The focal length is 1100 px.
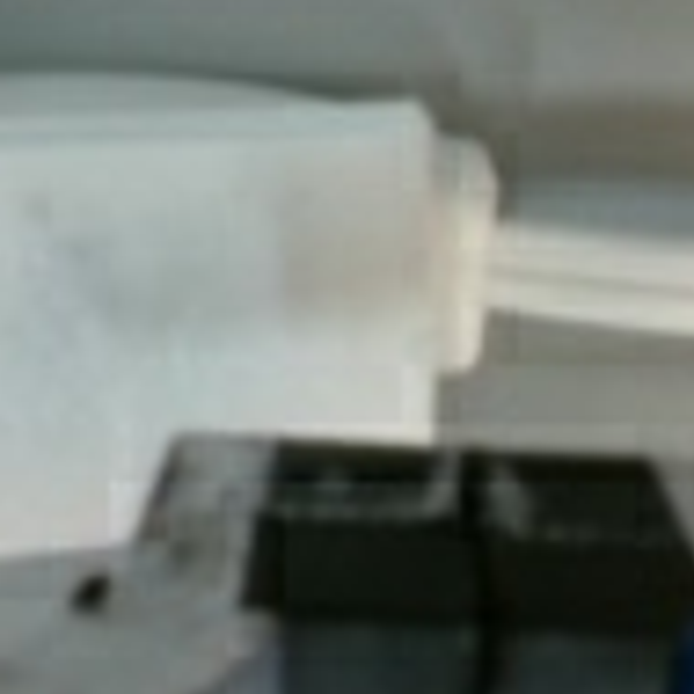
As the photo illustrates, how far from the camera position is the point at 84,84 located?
8.2cm

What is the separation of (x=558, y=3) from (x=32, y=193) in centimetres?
4.0

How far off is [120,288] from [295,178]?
12 millimetres

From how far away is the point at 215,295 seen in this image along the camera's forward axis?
68 millimetres

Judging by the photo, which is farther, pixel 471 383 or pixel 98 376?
pixel 471 383

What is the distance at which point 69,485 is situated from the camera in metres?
0.07

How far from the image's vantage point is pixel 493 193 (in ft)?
0.27

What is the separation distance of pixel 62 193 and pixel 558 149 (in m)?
0.04

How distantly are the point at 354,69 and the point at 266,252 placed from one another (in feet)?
0.08

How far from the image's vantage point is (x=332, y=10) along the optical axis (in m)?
0.08

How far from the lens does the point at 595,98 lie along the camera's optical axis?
3.29 inches

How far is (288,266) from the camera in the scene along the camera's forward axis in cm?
6.7

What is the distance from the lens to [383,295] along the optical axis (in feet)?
0.23

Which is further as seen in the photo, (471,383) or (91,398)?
(471,383)

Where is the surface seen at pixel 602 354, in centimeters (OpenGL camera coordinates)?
(2.3, -0.1, -9.7)

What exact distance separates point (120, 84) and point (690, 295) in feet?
0.15

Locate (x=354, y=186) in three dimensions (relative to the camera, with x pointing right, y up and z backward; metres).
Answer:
(0.000, 0.010, -0.067)

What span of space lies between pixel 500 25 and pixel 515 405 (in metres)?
0.04

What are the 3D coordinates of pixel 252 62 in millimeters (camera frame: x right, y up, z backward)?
(-7, 21, -84)

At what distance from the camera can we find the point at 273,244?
6.7 cm
